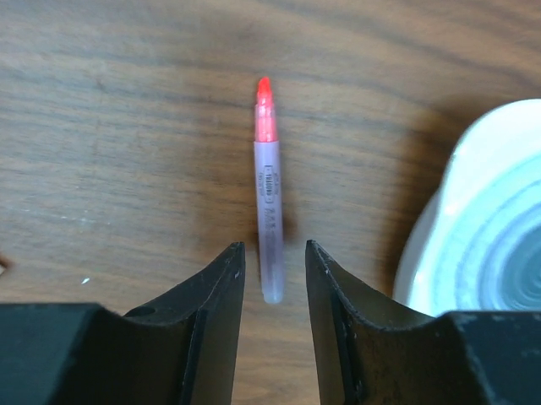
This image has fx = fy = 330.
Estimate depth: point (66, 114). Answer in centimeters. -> 13.6
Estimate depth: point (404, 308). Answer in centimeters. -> 7.5
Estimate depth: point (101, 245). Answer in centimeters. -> 15.6
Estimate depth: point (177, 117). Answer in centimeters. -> 14.2
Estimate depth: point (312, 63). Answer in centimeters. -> 14.2
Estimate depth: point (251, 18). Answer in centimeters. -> 13.4
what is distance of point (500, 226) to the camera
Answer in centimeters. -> 16.9
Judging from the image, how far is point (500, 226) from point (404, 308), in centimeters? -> 12.8
